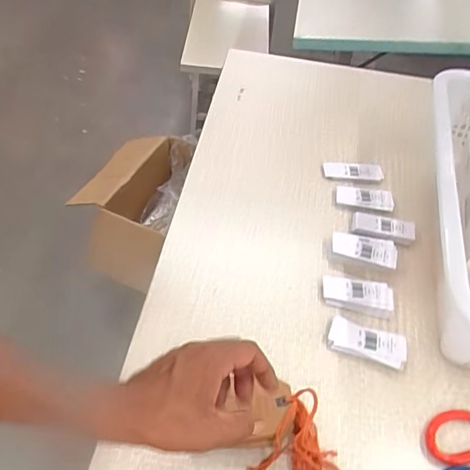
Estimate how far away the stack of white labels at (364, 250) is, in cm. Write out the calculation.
Opposite edges: (331, 242), (397, 257)
Actual span ≈ 9.1 cm
Span in pixels = √((397 − 331)² + (257 − 242)²) = 68 px
Focal length ≈ 460 px
Depth = focal length × actual span ÷ span in pixels = 460 × 9.1 ÷ 68 = 61.6 cm
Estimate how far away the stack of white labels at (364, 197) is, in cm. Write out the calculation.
Opposite edges: (335, 195), (393, 202)
Actual span ≈ 8.7 cm
Span in pixels = √((393 − 335)² + (202 − 195)²) = 58 px
Depth = focal length × actual span ÷ span in pixels = 460 × 8.7 ÷ 58 = 69.0 cm
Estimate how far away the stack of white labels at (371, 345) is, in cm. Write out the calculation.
Opposite edges: (328, 330), (407, 355)
Actual span ≈ 9.5 cm
Span in pixels = √((407 − 328)² + (355 − 330)²) = 83 px
Depth = focal length × actual span ÷ span in pixels = 460 × 9.5 ÷ 83 = 52.7 cm
